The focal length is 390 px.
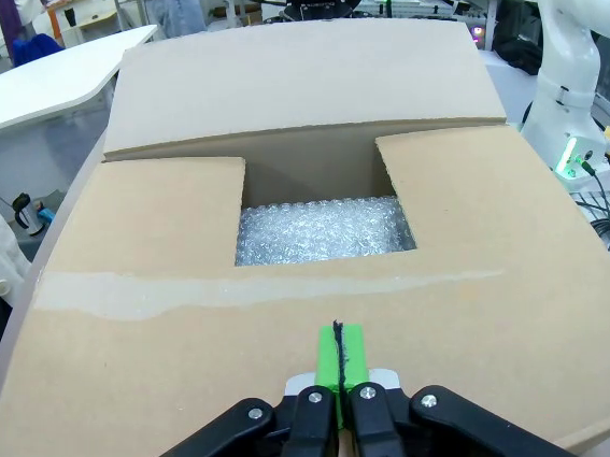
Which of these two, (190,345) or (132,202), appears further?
(132,202)

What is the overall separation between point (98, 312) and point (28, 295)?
234 millimetres

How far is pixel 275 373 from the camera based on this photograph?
14.7 cm

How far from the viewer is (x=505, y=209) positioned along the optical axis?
0.220 meters

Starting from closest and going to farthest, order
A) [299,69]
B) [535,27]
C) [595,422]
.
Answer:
[595,422] < [299,69] < [535,27]

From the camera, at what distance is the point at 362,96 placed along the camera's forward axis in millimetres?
295

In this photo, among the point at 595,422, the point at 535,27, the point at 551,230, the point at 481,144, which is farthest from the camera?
the point at 535,27

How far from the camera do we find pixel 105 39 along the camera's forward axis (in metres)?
1.071

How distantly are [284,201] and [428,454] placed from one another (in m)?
0.264

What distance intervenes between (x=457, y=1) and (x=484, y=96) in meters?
2.088

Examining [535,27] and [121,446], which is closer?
[121,446]

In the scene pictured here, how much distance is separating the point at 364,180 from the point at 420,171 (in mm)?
80

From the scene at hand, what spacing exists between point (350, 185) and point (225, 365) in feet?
0.695

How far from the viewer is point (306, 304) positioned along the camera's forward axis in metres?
0.170

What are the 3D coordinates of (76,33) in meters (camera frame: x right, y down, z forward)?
(-2.109, -1.817, 2.863)

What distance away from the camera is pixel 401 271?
184 mm

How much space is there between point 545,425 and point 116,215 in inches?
10.42

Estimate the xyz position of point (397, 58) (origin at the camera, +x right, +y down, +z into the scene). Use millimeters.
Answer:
(80, -147, 309)

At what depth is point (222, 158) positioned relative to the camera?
283 millimetres

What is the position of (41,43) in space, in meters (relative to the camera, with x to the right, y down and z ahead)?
(-1.956, -1.388, 2.194)

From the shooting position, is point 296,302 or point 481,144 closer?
point 296,302

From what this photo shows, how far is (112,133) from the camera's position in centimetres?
28.7

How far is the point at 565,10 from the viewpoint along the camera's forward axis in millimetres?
454
